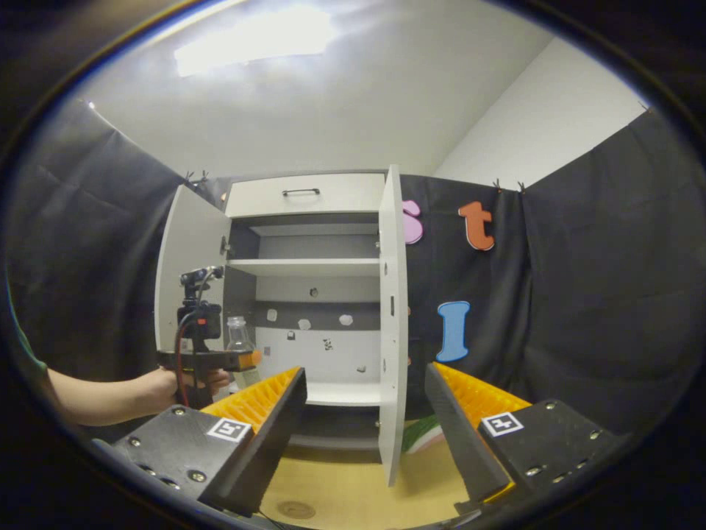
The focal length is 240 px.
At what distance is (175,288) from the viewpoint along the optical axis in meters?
0.398

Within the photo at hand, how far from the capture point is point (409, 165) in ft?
9.394

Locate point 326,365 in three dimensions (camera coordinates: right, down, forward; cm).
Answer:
(-10.6, 44.6, 84.7)

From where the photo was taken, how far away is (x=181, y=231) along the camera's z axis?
1.373 ft

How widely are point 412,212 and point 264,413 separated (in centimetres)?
108.1

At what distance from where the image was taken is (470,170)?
79.30 inches

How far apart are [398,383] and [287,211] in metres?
0.586

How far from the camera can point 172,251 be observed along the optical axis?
0.391 metres

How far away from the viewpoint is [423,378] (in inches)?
35.84

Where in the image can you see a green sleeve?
(28,352)

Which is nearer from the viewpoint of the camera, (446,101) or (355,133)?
(446,101)

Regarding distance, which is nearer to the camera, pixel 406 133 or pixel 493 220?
pixel 493 220

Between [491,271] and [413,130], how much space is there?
2.112 m

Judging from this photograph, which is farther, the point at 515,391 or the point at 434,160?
the point at 434,160

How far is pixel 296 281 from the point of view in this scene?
0.901 metres

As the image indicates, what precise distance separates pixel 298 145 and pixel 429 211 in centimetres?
208.2

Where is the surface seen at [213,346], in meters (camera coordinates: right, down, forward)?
(-0.391, 0.252, 0.539)

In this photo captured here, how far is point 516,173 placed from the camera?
134.5 centimetres
